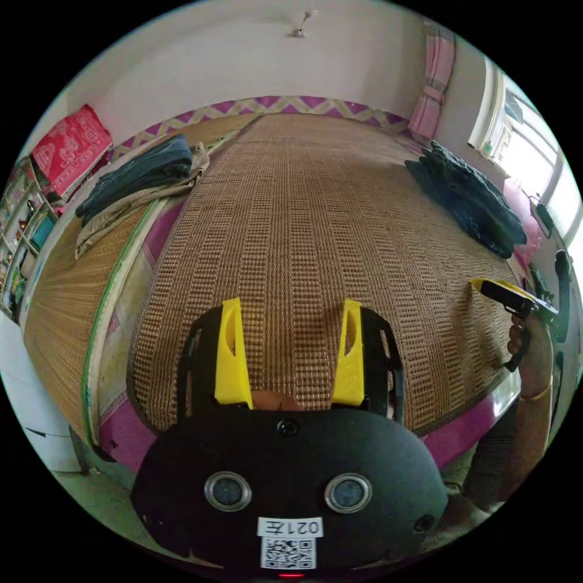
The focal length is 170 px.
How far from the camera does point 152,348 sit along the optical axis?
13.2cm

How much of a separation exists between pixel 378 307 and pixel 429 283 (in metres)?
0.100

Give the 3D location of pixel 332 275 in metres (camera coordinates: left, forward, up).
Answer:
(-0.040, 0.180, 0.024)

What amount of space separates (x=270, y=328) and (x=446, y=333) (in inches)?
8.13

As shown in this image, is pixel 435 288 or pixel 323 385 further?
pixel 435 288

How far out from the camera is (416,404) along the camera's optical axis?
11.9 centimetres

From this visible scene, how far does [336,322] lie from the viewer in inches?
6.19

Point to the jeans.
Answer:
(465, 204)

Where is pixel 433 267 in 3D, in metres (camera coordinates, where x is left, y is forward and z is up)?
(-0.199, 0.197, 0.043)

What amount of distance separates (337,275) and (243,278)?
99 mm

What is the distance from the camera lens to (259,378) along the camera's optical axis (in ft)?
0.432

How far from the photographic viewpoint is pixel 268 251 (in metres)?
0.191

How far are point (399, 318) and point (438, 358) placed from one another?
0.232 ft

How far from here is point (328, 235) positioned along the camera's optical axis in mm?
203

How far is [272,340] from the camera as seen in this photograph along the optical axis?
147 millimetres

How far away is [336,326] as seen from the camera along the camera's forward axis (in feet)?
0.511

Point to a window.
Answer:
(534, 164)

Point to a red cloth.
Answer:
[70, 146]
